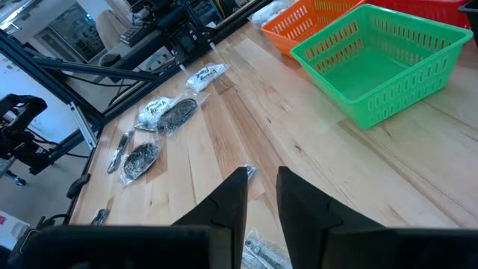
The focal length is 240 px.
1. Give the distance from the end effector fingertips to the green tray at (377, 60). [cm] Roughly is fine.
Approx. 29 cm.
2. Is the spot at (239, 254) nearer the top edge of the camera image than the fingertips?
No.
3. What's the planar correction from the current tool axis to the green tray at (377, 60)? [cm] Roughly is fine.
17 cm to the right and 4 cm up.
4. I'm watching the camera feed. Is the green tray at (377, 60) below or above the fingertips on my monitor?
Above.
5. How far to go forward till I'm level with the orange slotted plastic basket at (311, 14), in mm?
Approx. 412 mm.
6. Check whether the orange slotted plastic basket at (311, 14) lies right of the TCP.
Yes.
